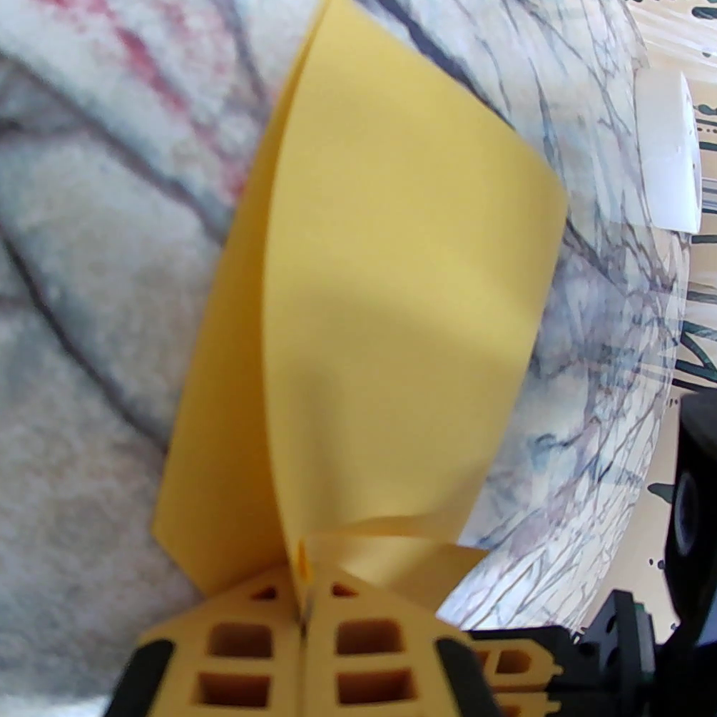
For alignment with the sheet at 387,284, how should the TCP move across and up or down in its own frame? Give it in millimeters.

It's 23 millimeters right and 53 millimeters up in the gripper's frame.

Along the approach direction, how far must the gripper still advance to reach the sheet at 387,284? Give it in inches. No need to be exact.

1 inch.

